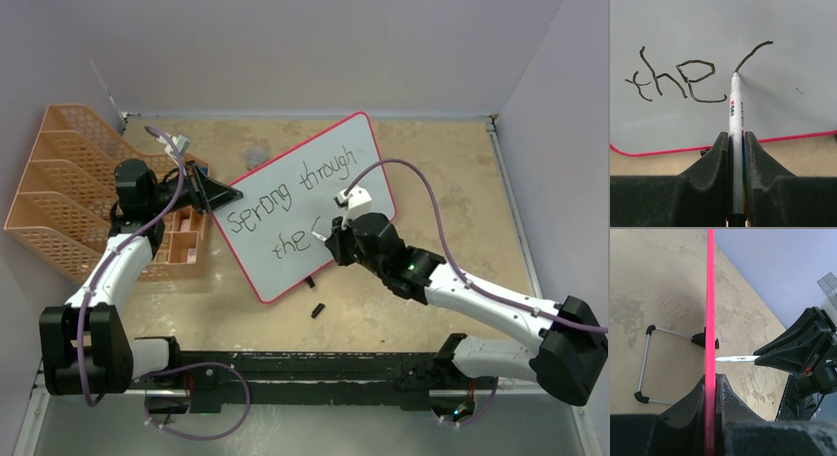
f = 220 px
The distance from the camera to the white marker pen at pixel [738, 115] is 15.7 centimeters.
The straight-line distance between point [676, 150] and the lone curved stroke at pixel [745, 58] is 15.8 centimeters.
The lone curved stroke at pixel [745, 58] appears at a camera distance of 18.6 centimeters.
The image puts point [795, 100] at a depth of 21.0 centimeters.
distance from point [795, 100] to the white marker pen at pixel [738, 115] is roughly 8.0 centimeters
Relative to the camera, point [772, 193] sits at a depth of 3.2 centimeters.
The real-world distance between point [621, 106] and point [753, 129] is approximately 14.3 centimeters.
